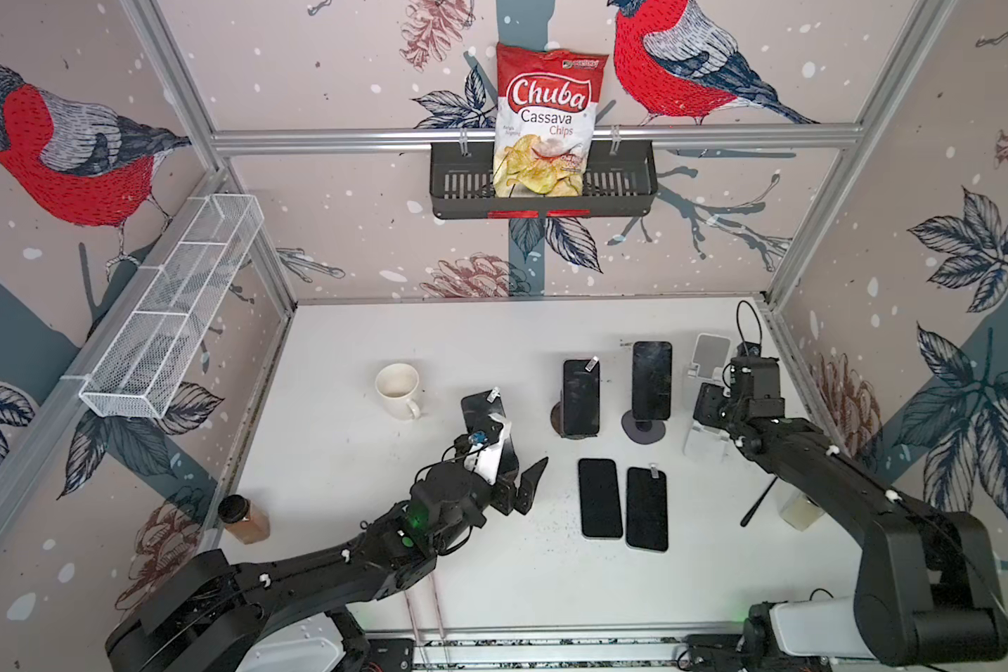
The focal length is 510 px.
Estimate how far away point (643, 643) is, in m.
0.777
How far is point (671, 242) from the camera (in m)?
1.177
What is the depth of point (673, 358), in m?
0.940
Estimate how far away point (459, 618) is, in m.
0.792
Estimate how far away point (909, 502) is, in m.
0.485
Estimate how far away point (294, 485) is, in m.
0.941
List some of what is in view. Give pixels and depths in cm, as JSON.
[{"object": "white ceramic mug", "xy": [397, 383], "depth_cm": 100.2}, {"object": "wooden base phone stand", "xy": [554, 414], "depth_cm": 102.1}, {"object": "purple-edged black phone", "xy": [580, 388], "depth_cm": 95.7}, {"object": "grey round base stand", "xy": [645, 431], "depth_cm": 100.4}, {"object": "tall black phone", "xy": [651, 389], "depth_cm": 94.3}, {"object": "aluminium front rail", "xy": [652, 668], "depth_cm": 75.6}]
